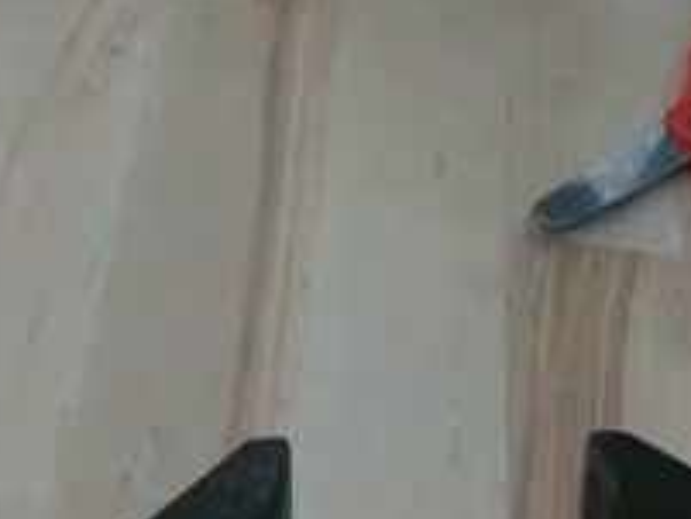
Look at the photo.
Prompt: closer to camera: the spot at pixel (156, 194) or the spot at pixel (589, 49)?
Response: the spot at pixel (156, 194)

Prompt: Which one is less deep in the scene, the spot at pixel (42, 506) or the spot at pixel (259, 314)?
Response: the spot at pixel (42, 506)

Prompt: For this image, determine the depth of the spot at pixel (314, 372).
Response: about 0.228 m

Prompt: Say the depth of the spot at pixel (60, 132).
Response: about 0.256 m

Prompt: I want to know how far the spot at pixel (156, 194) is from the spot at pixel (259, 314).
Response: about 0.038 m

Prompt: How far does the spot at pixel (304, 266) lie from the point of view of this shot?
Response: about 0.243 m

Prompt: The spot at pixel (314, 372) is how far from the spot at pixel (589, 49)?
Response: about 0.127 m

Prompt: How far is it from the spot at pixel (60, 132) over to the spot at pixel (42, 506)?
Response: about 0.092 m

